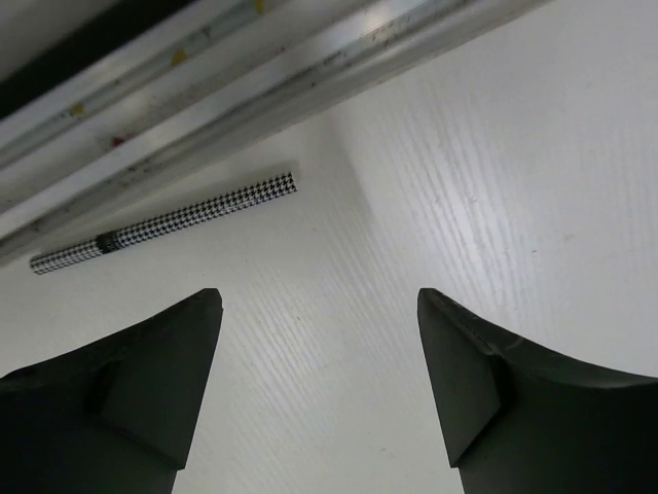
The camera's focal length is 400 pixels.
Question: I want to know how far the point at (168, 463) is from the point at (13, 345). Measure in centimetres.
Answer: 16.8 cm

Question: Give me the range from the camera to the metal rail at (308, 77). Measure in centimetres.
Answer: 18.7 cm

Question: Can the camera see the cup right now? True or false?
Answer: False

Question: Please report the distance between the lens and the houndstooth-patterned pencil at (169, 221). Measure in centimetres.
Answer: 18.6 cm

